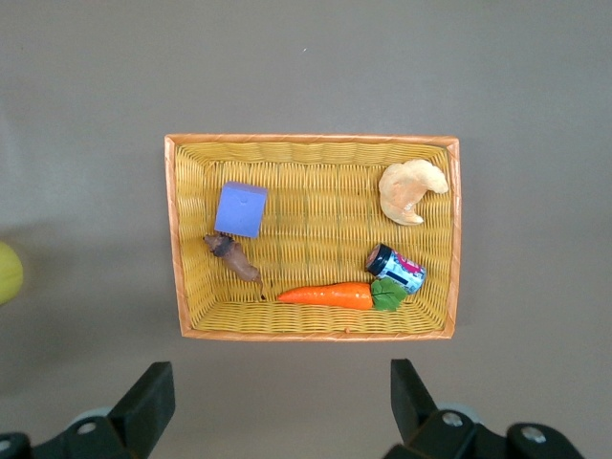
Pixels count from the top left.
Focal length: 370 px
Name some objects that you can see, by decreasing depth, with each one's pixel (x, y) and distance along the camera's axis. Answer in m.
yellow wicker basket: [322, 217], 0.561 m
yellow-green ball: [10, 266], 0.554 m
orange carrot: [358, 295], 0.547 m
blue jar: [382, 262], 0.530 m
croissant: [401, 186], 0.505 m
blue block: [241, 207], 0.499 m

